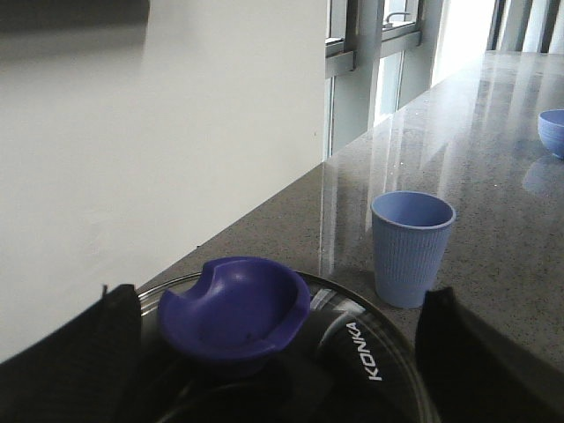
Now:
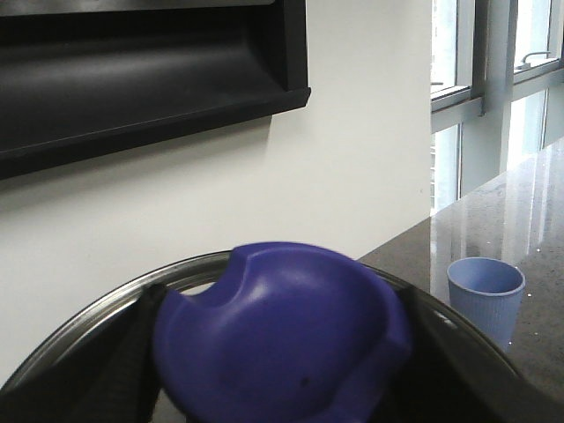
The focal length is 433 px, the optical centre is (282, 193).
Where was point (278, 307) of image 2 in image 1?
moved
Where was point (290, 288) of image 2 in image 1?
moved
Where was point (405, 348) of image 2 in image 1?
on the gripper
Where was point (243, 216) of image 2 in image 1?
[113, 150]
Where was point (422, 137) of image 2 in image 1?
[318, 73]
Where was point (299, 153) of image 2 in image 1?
[185, 71]
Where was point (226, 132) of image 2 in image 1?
[81, 23]
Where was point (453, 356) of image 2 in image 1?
on the gripper
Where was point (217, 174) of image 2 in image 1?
[69, 85]
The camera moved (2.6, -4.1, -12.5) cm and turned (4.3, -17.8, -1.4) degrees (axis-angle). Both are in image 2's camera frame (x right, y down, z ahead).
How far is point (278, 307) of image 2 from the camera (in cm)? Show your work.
Match in image 1: it moved, so can't triangulate
Estimated depth: about 9.8 cm
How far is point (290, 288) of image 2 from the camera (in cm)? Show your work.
Match in image 1: it moved, so can't triangulate
Estimated depth: about 10.2 cm
